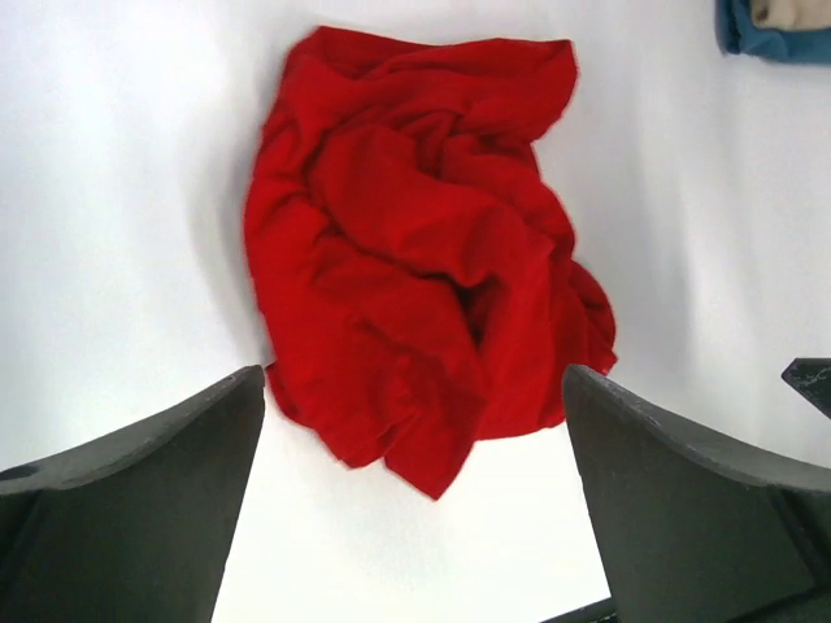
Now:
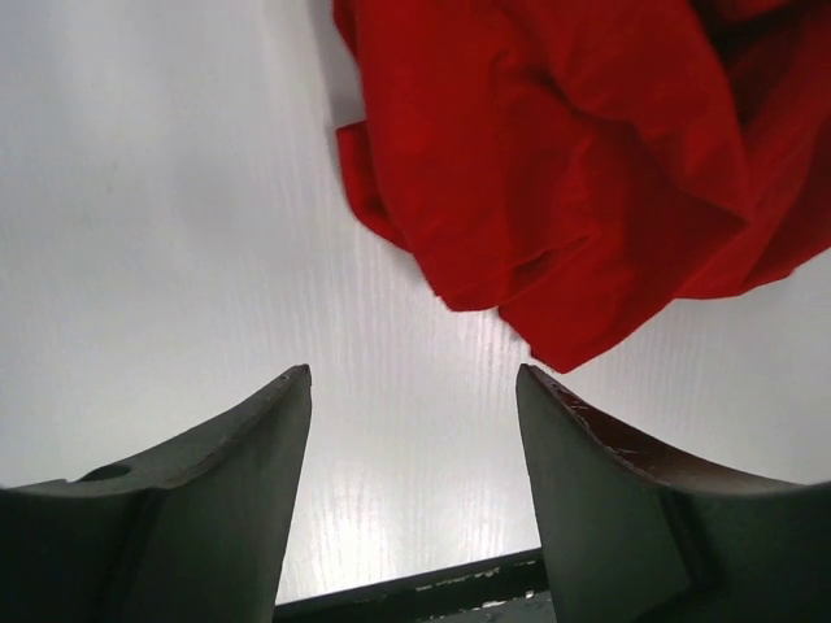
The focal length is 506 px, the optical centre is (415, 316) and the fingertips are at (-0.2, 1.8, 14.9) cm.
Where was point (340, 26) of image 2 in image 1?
[261, 311]
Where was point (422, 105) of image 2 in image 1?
[308, 352]
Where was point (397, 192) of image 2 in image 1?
[302, 402]
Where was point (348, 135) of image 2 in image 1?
[271, 370]
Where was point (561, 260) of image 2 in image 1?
[402, 430]
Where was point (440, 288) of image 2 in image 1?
[339, 455]
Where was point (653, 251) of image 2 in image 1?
[456, 418]
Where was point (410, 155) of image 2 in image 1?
[306, 380]
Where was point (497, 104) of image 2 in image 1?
[350, 344]
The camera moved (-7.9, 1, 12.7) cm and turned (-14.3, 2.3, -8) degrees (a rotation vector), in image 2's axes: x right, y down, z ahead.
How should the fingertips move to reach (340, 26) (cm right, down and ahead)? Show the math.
Same point in image 1: (261, 311)
Lens distortion: small
Corrected for the turn = (261, 311) rotated by (14.3, -2.3, 8) degrees = (243, 157)
Shift in y = 157 − 26 = 131 px
Pixels from centre = 157 − 316 = -159 px
Depth = (focal length × move down − pixels from centre × move ahead) / shift = (506 × 1 − (-159) × 12.7) / 131 = (506 − (-2019.3)) / 131 = 2525.3 / 131 = 19.3 cm
Right of the camera = (x − centre x) × depth / focal length = (340 − 415) × 19.3 / 506 = -2.9 cm
Down from the camera = (y − centre y) × depth / focal length = (26 − 316) × 19.3 / 506 = -11.1 cm
From the fingertips = (right, down, depth) − fingertips = (-2.9, -11.1, 19.3) − (-0.2, 1.8, 14.9) = (-2.7, -12.9, 4.4) cm
Is that point where the fingertips would close? no
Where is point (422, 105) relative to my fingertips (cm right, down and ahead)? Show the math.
Same point in image 1: (308, 352)
Lens distortion: small
Corrected for the turn = (308, 352) rotated by (14.3, -2.3, 8) degrees = (289, 208)
Shift in x = 289 − 422 = -133 px
Pixels from centre = 289 − 415 = -126 px
Depth = (focal length × move right − pixels from centre × move ahead) / shift = (506 × (-7.9) − (-126) × 12.7) / (-133) = (-3997.4 − (-1600.2)) / (-133) = -2397.2 / (-133) = 18.0 cm
Right of the camera = (x − centre x) × depth / focal length = (422 − 415) × 18.0 / 506 = 0.2 cm
Down from the camera = (y − centre y) × depth / focal length = (105 − 316) × 18.0 / 506 = -7.5 cm
From the fingertips = (right, down, depth) − fingertips = (0.2, -7.5, 18.0) − (-0.2, 1.8, 14.9) = (0.4, -9.3, 3.1) cm
Is that point where the fingertips would close? no
